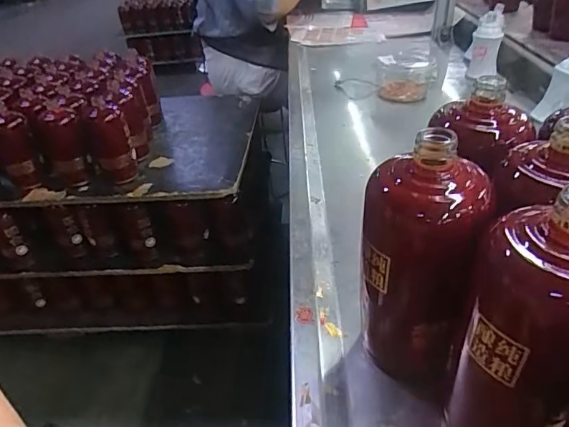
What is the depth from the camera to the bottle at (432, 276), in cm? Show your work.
Opposite edges: (448, 129), (383, 372)
Actual size across the line of sight ~ 18.1 cm
Apparent size = sqrt((448 - 383)**2 + (372 - 129)**2) = 252 px
Focal length ~ 460 px
Depth = focal length * actual size / apparent size = 460 * 18.1 / 252 = 33.0 cm
